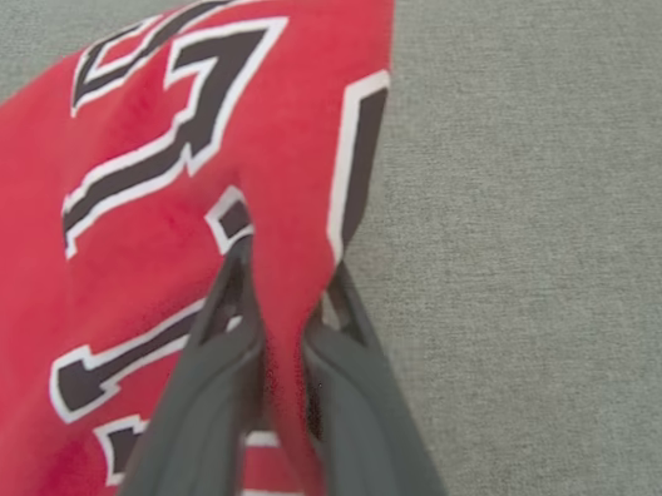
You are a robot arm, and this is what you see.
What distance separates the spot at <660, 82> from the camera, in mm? It's 279 millimeters away.
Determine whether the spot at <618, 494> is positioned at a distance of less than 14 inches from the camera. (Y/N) Y
